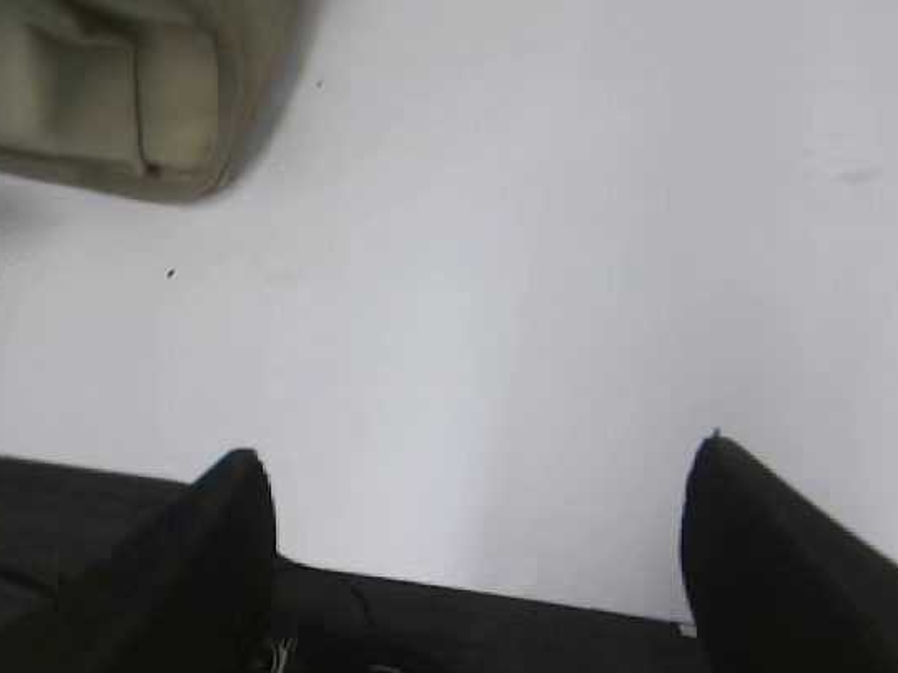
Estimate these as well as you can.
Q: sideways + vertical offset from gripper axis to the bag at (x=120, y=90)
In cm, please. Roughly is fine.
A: 11 centimetres left; 4 centimetres up
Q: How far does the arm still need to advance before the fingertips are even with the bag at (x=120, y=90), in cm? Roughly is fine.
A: 17 centimetres
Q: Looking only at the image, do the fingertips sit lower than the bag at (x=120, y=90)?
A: yes
